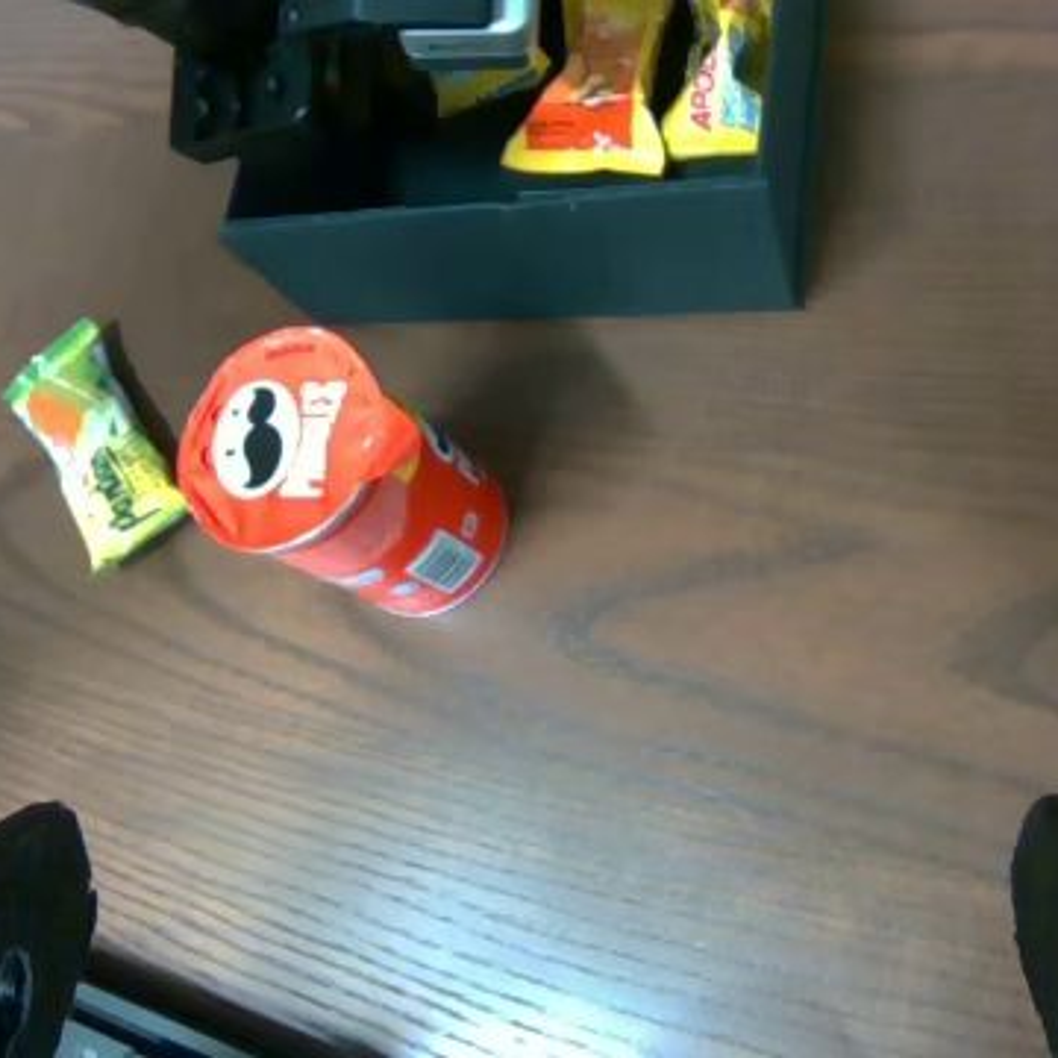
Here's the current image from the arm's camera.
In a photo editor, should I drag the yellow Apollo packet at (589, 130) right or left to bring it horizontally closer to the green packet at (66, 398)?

Left

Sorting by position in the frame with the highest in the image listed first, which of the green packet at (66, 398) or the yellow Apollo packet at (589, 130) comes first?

The yellow Apollo packet

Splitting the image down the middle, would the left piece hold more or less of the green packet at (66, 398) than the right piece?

More

